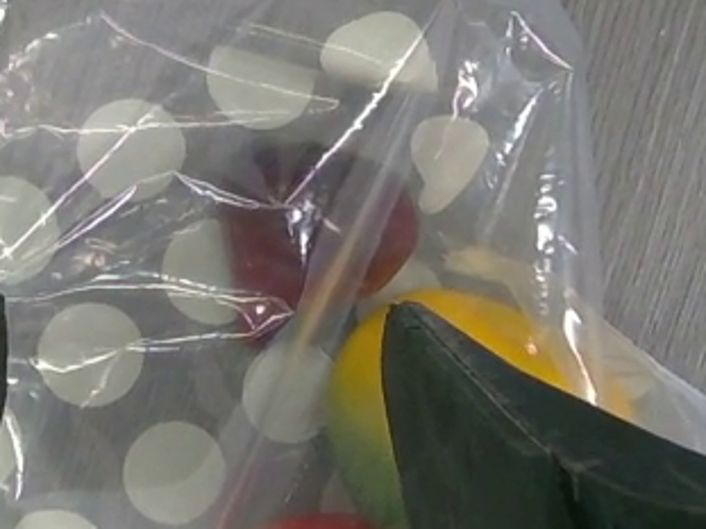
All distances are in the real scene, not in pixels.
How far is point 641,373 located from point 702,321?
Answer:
27 millimetres
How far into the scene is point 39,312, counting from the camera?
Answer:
236 millimetres
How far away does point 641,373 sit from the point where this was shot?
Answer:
299 millimetres
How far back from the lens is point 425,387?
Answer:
125 millimetres
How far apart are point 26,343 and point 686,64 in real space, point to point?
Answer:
218 millimetres
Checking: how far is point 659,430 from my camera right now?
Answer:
303 millimetres
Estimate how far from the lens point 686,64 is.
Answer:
294 millimetres
